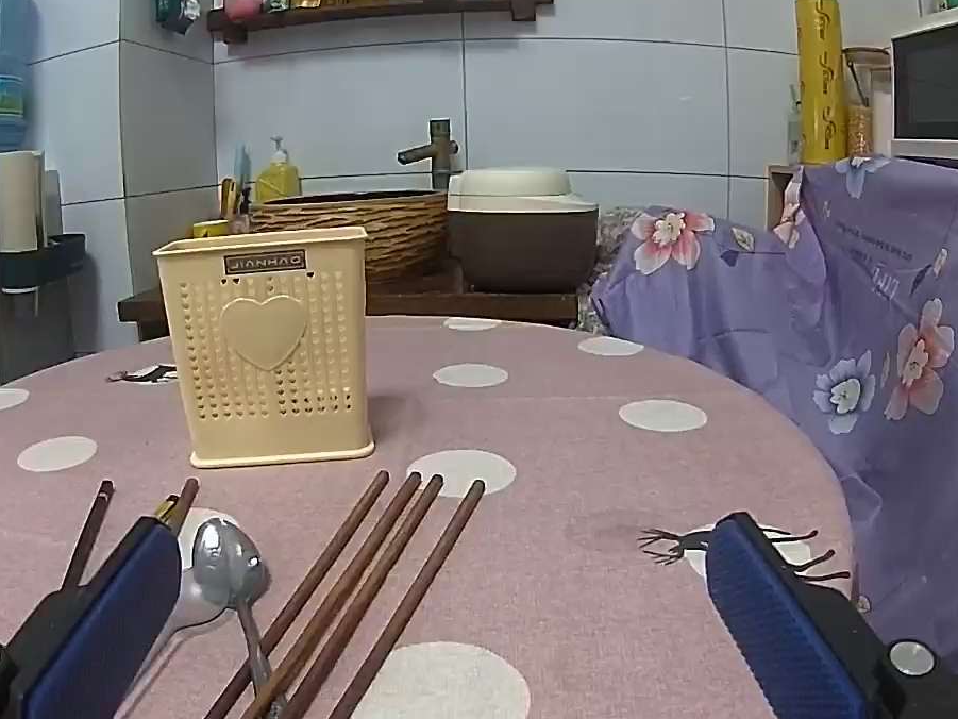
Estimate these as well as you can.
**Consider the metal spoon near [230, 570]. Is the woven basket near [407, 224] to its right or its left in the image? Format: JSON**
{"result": "right"}

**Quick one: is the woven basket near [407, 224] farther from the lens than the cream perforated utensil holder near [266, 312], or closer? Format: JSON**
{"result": "farther"}

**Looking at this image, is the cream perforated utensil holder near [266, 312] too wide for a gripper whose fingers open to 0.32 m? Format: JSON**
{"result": false}

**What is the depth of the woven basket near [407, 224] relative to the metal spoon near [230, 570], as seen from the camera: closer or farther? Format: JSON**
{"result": "farther"}

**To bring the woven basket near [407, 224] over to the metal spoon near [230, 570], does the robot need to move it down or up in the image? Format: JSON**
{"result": "down"}

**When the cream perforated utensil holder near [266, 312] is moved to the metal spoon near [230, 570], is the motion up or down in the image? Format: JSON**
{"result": "down"}

